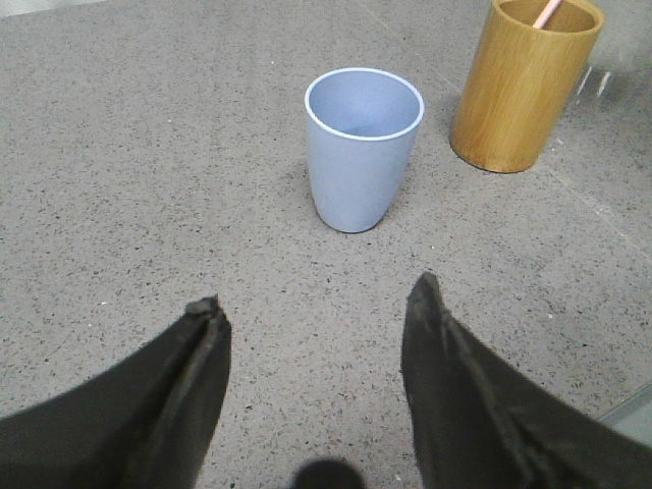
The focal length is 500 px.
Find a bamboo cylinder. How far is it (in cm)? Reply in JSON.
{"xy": [526, 68], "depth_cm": 37.2}
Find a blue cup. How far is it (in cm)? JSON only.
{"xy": [365, 112], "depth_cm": 37.3}
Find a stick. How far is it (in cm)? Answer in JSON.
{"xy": [544, 15], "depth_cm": 39.3}
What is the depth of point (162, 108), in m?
0.483
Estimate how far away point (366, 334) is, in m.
0.333
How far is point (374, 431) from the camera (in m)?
0.292
